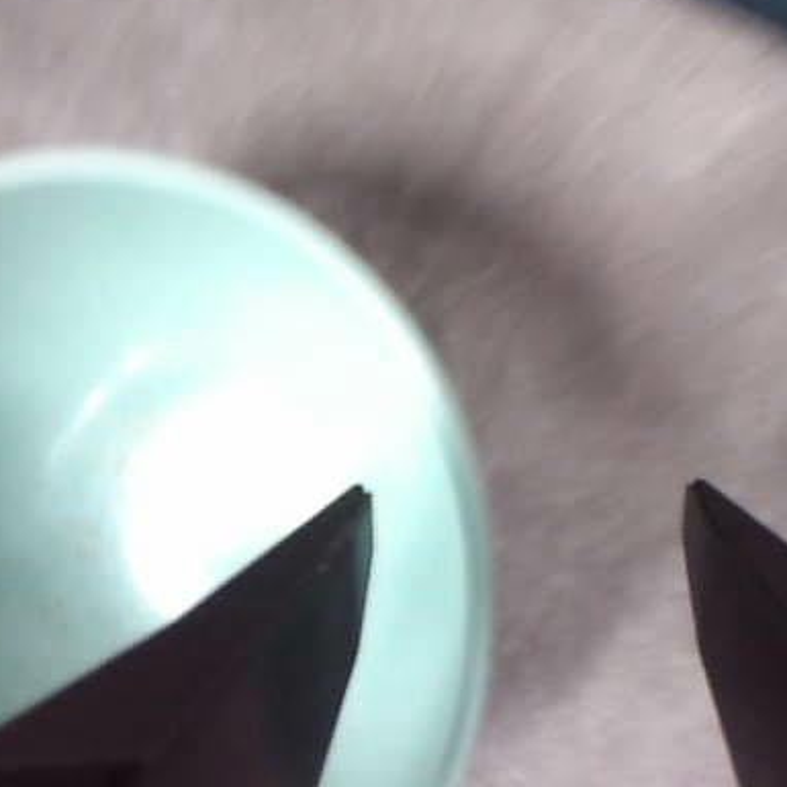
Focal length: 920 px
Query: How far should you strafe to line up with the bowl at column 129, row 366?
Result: Left by 3.0 inches.
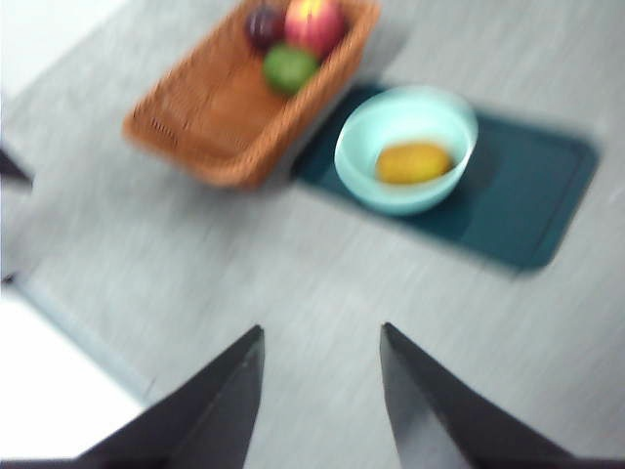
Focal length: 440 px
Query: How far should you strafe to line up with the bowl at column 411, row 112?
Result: Right by 3.5 inches.
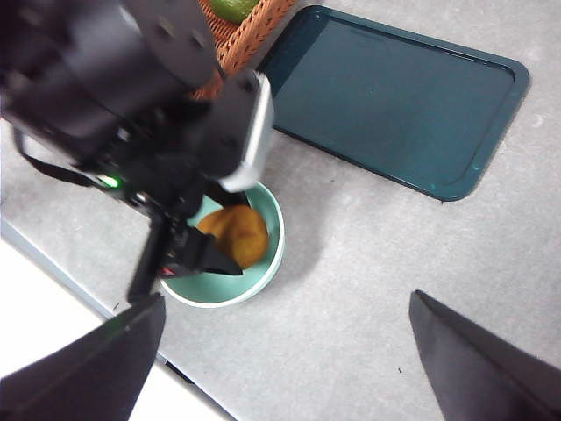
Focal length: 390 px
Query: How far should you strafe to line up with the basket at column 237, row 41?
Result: Left by 2.0 inches.
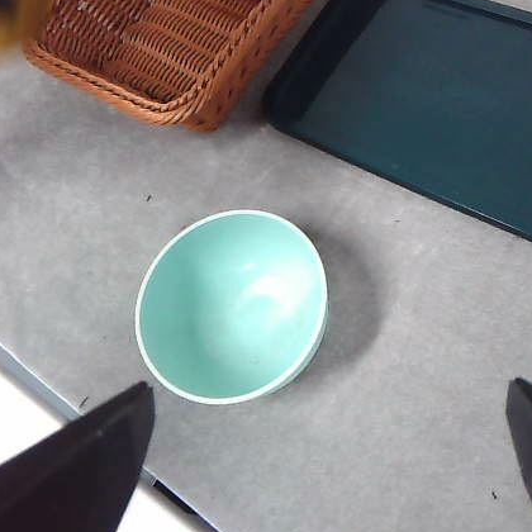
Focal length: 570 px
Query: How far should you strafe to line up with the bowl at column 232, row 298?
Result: Left by 2.7 inches.
